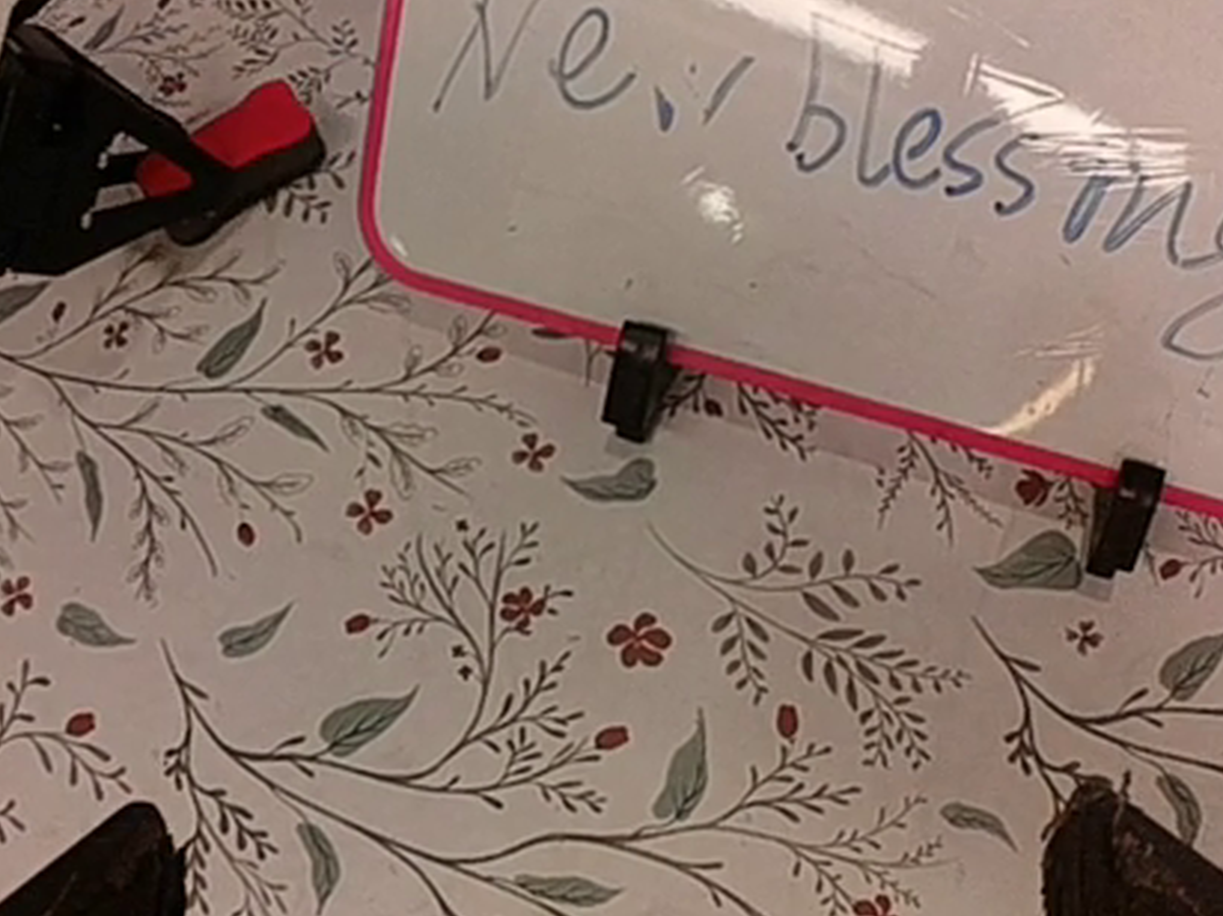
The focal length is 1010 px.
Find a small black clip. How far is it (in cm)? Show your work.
Location: (644, 352)
Edge pixels: (629, 441), (651, 324)
Size in pixels = √((651 − 629)² + (441 − 324)²) = 119 px
True size ≈ 3.5 cm
Distance = focal length × true size ÷ size in pixels = 1010 × 3.5 ÷ 119 = 29.7 cm
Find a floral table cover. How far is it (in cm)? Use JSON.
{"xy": [557, 744], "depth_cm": 26.9}
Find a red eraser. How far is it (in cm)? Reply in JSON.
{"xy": [269, 126], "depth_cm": 36.4}
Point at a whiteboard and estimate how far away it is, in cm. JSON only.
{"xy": [1007, 37], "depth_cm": 24.6}
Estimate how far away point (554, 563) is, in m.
0.295
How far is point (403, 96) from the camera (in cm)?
30.7
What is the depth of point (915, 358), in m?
0.275
